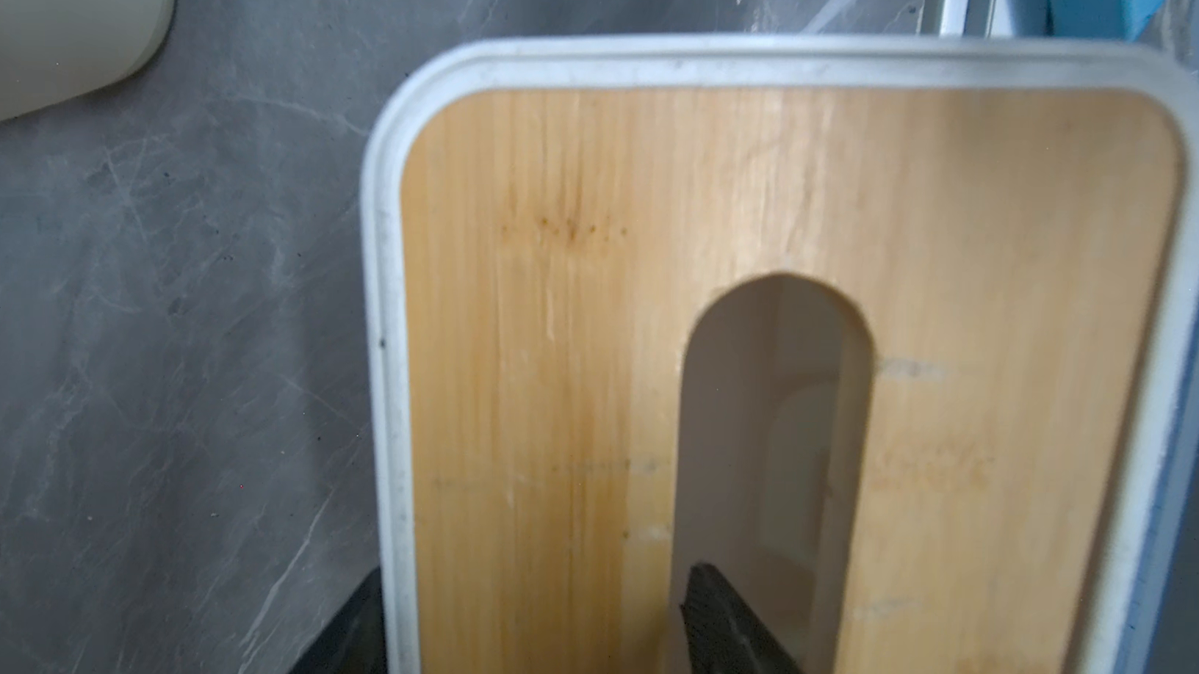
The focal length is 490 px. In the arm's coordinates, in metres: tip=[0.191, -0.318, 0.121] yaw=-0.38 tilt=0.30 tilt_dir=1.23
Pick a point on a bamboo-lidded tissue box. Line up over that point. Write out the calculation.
Bamboo-lidded tissue box: at (931, 219)
Where the gripper would land: (547, 593)
Gap right in the image ≈ 0.059 m
Gap up in the image ≈ 0.066 m
Image right, in the arm's axes = (cos(yaw), sin(yaw)) = (cos(-0.38), sin(-0.38)) = (0.929, -0.371)
Image up, in the arm's axes = (-sin(yaw), cos(yaw)) = (0.371, 0.929)
Move = gap right × image right + gap up × image up = 0.059 × (0.929, -0.371) + 0.066 × (0.371, 0.929) = (0.079, 0.039) m
Target = tip + move = (0.191, -0.318) + (0.079, 0.039) = (0.270, -0.279) m
Distance to move = √(0.079² + 0.039²) = 0.088 m
Lined up already (within 0.02 m)? 0.088 ≥ 0.02, so no
